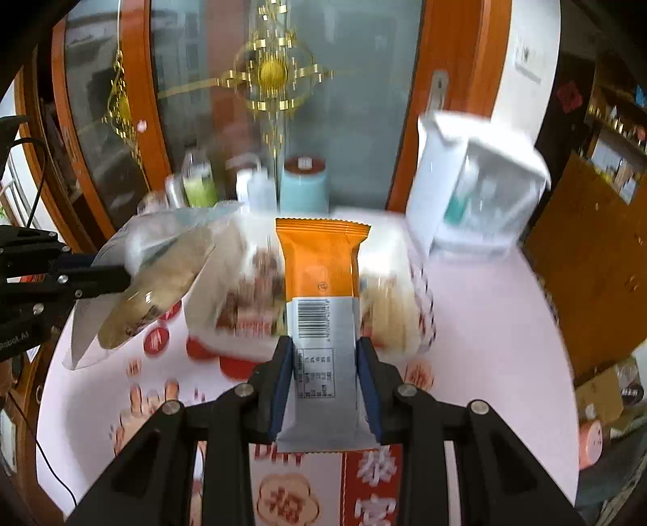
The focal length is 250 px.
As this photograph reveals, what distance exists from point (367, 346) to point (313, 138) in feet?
1.737

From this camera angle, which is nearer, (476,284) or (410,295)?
(410,295)

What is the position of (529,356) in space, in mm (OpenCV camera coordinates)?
(410, 156, 350)

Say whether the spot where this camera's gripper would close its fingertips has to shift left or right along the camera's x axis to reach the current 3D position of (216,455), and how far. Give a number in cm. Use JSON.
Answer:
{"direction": "left", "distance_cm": 2.9}

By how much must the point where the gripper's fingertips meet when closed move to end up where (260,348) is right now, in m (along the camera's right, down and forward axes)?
(-0.082, 0.051, 0.165)

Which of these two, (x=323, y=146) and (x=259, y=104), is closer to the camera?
(x=259, y=104)

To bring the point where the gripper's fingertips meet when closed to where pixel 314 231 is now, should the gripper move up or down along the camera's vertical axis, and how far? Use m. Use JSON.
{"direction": "up", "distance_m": 0.061}

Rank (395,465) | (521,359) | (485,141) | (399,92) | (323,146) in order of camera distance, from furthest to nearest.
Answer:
1. (323,146)
2. (399,92)
3. (521,359)
4. (485,141)
5. (395,465)

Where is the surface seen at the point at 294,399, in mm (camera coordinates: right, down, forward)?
(-14, 55, 103)

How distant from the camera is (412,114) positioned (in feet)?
1.375

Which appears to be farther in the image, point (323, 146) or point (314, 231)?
point (323, 146)

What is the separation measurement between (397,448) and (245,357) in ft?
0.835

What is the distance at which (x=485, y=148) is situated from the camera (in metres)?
0.300

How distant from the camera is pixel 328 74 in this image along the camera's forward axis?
0.377 m

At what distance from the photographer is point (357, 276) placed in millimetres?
122

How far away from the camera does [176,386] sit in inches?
11.84

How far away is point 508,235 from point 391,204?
309mm

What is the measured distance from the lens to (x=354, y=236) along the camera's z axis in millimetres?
129

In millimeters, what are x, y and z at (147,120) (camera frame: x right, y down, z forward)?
(-444, -396, 404)

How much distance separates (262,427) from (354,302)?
0.232 feet

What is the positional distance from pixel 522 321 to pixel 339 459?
0.455m

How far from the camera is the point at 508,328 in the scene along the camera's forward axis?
0.391 metres

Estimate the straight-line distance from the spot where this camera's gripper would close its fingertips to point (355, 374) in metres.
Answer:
0.028

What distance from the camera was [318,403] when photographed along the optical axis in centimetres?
10.2

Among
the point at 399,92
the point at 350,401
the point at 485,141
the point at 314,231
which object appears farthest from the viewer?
the point at 399,92

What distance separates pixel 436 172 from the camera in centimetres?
37.3

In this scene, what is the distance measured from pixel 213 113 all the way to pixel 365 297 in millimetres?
528
